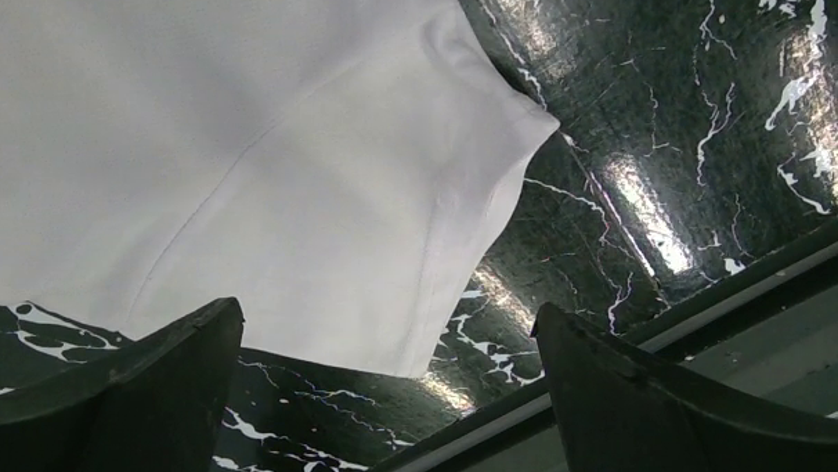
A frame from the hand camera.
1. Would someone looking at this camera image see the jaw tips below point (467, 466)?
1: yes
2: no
2
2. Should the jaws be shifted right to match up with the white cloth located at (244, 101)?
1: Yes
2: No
2
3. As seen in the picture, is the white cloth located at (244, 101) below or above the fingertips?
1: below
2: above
2
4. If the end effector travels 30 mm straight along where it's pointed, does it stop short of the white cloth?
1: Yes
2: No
1
